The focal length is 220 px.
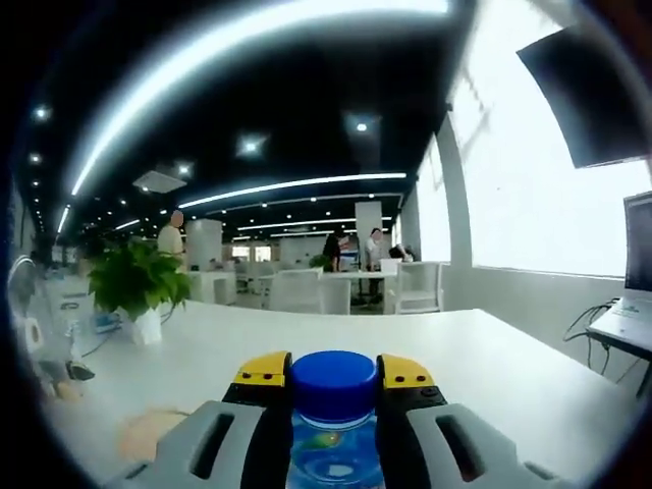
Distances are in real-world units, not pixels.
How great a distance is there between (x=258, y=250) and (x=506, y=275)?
16.713 feet

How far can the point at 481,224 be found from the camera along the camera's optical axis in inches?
61.92

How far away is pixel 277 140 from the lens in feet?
9.312

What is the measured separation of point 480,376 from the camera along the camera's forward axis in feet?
1.028

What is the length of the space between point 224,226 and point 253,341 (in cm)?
558.3

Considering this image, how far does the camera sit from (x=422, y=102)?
2144 mm

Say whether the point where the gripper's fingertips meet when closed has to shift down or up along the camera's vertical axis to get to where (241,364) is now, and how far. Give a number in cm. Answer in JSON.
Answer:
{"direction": "down", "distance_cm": 22.7}

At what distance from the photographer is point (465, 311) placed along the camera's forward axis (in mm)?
814

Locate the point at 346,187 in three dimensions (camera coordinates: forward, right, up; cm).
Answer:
(470.5, 25.2, 141.9)

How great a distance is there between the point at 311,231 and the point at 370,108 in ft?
10.744

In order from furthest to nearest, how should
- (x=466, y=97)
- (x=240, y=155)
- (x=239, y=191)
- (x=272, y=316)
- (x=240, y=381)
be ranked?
(x=239, y=191), (x=240, y=155), (x=466, y=97), (x=272, y=316), (x=240, y=381)

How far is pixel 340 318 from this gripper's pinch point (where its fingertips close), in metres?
0.813

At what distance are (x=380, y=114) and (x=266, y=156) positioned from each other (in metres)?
1.928

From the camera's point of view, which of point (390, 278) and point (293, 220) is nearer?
point (390, 278)

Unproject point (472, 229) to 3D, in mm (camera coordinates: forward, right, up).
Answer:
(1762, 1310, 203)

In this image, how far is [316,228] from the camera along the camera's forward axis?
5117mm

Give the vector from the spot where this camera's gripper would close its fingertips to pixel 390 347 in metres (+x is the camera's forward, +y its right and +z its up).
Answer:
(0.423, 0.144, -0.219)

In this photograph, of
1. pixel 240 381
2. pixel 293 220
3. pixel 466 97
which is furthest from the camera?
pixel 293 220

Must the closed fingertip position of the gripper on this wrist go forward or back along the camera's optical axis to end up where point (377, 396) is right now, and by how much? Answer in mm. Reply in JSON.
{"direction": "back", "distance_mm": 52}

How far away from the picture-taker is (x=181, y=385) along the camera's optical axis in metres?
0.293

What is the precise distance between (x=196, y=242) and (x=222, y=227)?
0.880 metres

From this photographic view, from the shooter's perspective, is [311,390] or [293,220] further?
[293,220]

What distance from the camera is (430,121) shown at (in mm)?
2516

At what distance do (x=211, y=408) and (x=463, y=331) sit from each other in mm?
742

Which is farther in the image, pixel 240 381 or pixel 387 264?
pixel 387 264

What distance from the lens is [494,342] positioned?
44.6 cm

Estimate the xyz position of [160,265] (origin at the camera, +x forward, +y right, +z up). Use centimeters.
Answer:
(44.9, -48.6, -4.0)
